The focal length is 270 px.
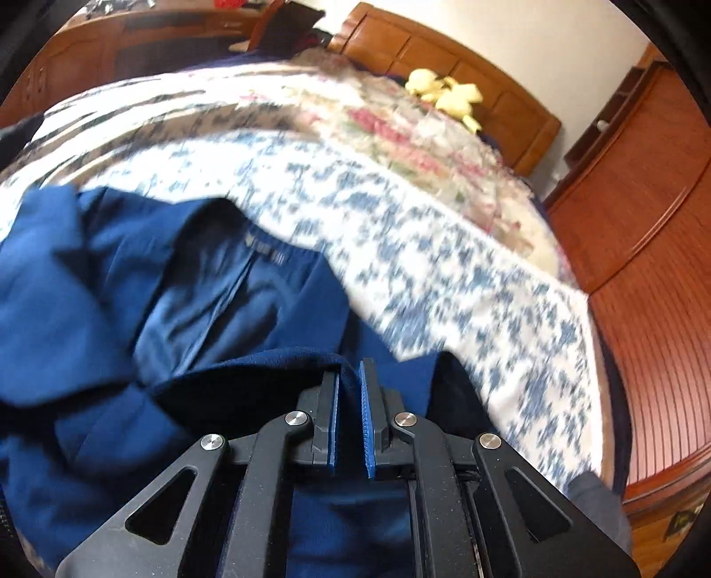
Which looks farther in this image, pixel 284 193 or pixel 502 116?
pixel 502 116

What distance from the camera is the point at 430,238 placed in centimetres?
41.2

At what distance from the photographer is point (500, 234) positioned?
22.09 inches

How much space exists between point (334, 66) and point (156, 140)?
3.741ft

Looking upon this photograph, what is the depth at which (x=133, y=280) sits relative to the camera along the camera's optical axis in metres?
0.173

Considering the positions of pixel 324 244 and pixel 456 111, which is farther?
pixel 456 111

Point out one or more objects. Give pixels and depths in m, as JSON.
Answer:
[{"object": "jacket", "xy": [133, 285], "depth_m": 0.172}]

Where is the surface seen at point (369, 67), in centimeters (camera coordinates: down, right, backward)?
(-131.4, 12.5, -117.6)

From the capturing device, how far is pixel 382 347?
229 mm

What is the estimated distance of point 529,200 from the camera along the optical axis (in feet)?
3.159

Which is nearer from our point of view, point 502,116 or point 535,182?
point 502,116

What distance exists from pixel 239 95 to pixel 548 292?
0.825m

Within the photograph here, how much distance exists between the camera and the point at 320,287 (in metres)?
0.226

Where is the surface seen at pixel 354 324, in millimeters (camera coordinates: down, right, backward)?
(25, 5, -229)

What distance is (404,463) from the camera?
60 millimetres

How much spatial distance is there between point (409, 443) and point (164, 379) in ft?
0.558

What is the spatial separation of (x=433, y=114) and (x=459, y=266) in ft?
3.499

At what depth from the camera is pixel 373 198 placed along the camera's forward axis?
1.348 ft
